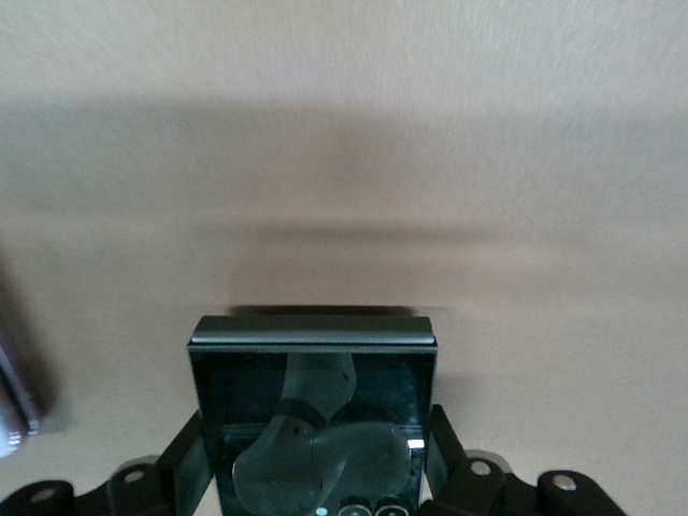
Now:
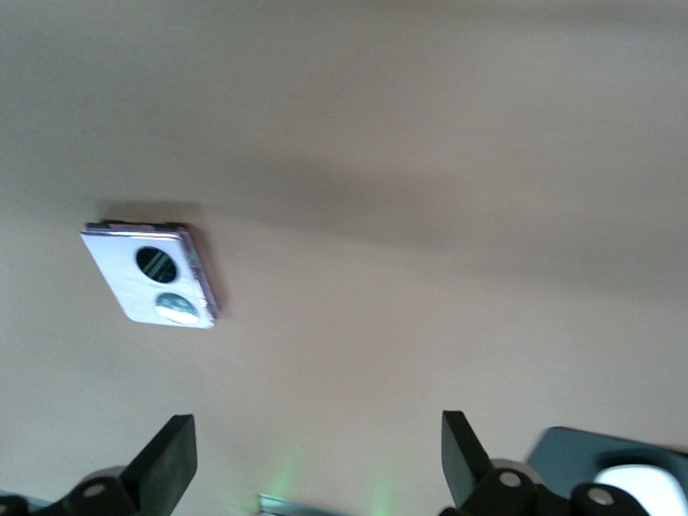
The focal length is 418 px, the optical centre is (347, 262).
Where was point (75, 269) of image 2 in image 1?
out of view
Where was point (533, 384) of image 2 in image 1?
[666, 463]
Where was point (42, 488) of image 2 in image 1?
out of view
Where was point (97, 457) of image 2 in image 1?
out of view
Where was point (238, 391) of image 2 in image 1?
out of view
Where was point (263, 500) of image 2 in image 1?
out of view
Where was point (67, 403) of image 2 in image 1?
out of view
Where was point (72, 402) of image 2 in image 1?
out of view
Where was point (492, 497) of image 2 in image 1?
on the gripper
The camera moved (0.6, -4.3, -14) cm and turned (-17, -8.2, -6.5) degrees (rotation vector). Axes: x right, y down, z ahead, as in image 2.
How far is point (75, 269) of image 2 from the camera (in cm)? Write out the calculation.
Match in image 1: out of view, so can't triangulate
Estimated depth ~ 31.9 cm
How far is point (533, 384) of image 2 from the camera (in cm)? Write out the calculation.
Match in image 1: (666, 463)
Lens distortion: small
Without the rotation = (666, 463) rotated by (17, 8.2, 6.5) degrees = (710, 377)
Parallax in x = 710 - 533 = 177 px
Pixels from centre = 710 - 347 = 363 px
Depth = (focal length * move right - pixels from centre * move ahead) / parallax = (418 * 0.6 - 363 * (-14)) / 177 = (250.8 - (-5082)) / 177 = 5332.8 / 177 = 30.1 cm
